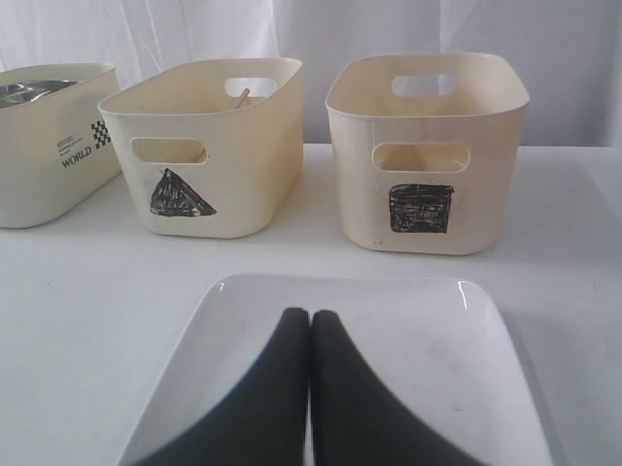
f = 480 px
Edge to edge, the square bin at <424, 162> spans fifteen centimetres.
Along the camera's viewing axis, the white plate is thirty-six centimetres out.
